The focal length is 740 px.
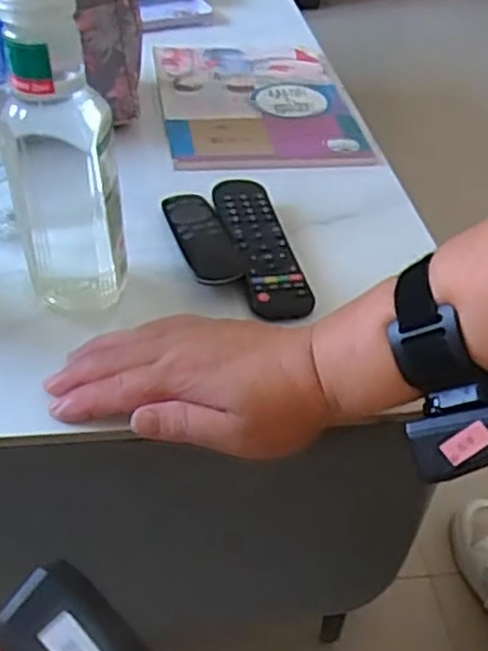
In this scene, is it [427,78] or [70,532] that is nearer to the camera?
[70,532]

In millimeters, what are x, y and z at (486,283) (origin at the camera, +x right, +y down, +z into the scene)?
(111, -19, 345)

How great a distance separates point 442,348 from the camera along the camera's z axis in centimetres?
36.2

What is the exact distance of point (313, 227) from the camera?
23.45 inches

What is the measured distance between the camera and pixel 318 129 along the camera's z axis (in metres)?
0.71

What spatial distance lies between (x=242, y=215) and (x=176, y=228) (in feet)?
0.17

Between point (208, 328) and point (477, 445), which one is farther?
point (208, 328)

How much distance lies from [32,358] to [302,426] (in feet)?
0.59

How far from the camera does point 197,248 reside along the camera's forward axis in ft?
1.75

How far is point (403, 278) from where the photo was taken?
0.40 meters

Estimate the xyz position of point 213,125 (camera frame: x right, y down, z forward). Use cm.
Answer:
(-2.9, -18.7, 70.1)

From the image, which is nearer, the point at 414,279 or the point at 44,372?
the point at 414,279

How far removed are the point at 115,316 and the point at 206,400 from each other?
0.409 feet

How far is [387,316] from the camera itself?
37.9 cm

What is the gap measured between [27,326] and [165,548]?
248 millimetres

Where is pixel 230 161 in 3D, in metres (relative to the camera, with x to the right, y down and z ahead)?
(-0.012, -0.145, 0.660)

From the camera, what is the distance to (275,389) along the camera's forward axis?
39.3cm

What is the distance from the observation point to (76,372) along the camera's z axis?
16.92 inches

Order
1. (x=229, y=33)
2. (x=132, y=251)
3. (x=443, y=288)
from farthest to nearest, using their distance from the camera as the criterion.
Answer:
(x=229, y=33), (x=132, y=251), (x=443, y=288)

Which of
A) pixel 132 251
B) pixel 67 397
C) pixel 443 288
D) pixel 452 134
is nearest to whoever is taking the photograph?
pixel 443 288

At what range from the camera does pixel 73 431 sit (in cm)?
41.9

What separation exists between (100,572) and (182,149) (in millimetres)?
380

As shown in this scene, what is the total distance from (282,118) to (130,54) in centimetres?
15.9
